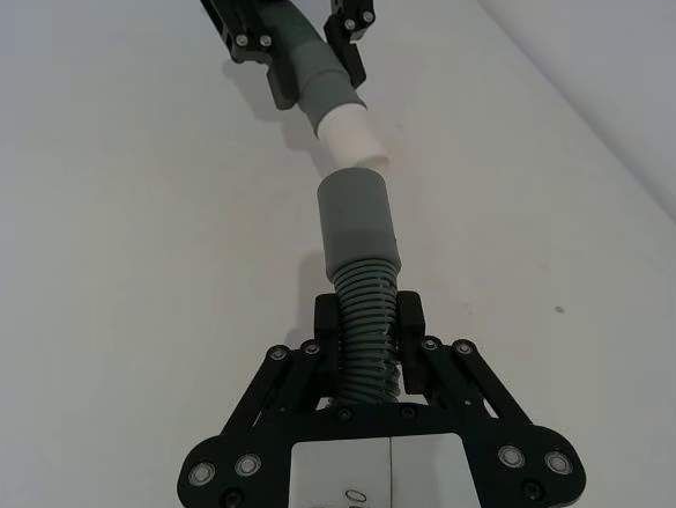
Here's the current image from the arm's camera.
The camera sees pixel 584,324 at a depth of 0.270 m.
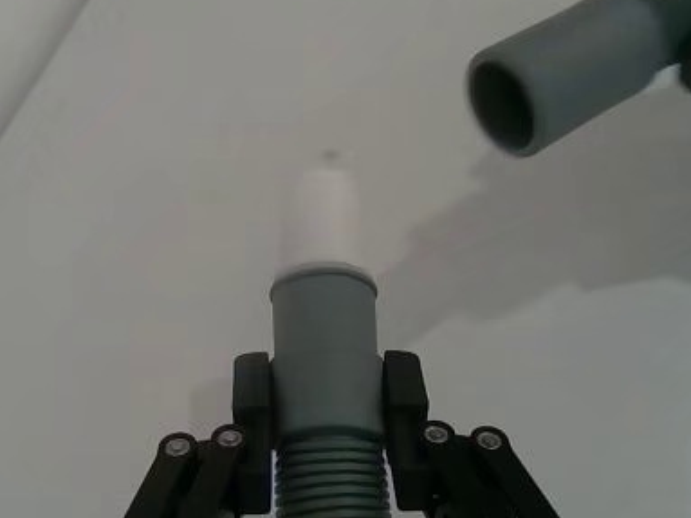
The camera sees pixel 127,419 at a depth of 0.233 m.
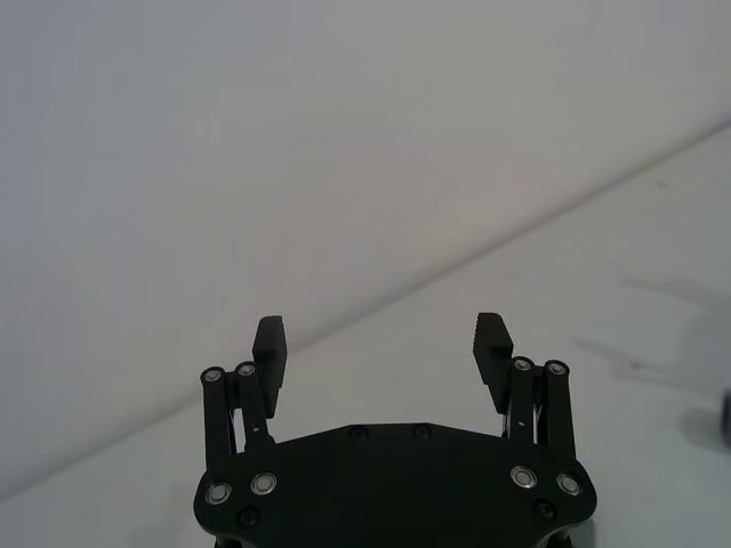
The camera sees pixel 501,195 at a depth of 0.467 m.
